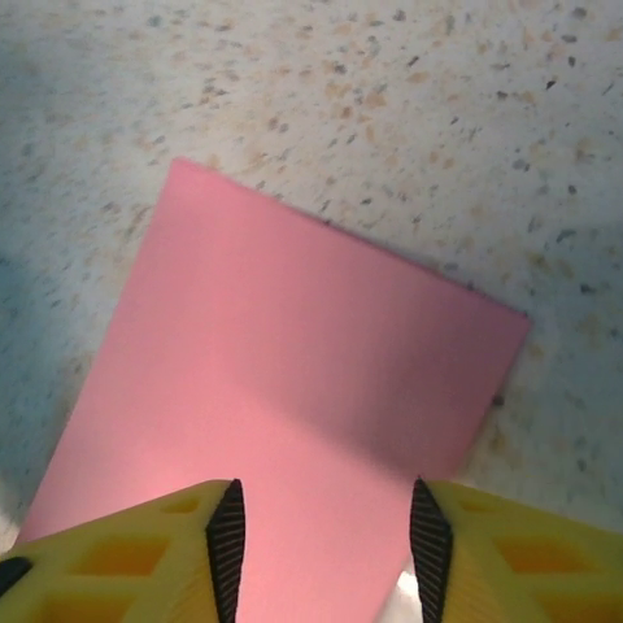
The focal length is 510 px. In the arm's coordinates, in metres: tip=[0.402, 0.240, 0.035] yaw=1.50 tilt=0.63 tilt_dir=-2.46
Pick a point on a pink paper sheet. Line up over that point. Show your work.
Pink paper sheet: pixel (282, 356)
Going straight down, the gripper lands at: (372, 470)
Error right in the picture ≈ -0.023 m
Error up in the picture ≈ 0.025 m
Picture right, in the arm's axes = (cos(yaw), sin(yaw)) = (cos(1.50), sin(1.50)) = (0.071, 0.997)
Picture up, in the arm's axes = (-sin(yaw), cos(yaw)) = (-0.997, 0.071)
Move = error right × picture right + error up × picture up = -0.023 × (0.071, 0.997) + 0.025 × (-0.997, 0.071) = (-0.027, -0.021) m
Goal = tip + move = (0.402, 0.240) + (-0.027, -0.021) = (0.375, 0.219) m
Distance to move = √((-0.027)² + (-0.021)²) = 0.034 m
Lined up to begin with (within 0.02 m)? 0.034 ≥ 0.02, so no
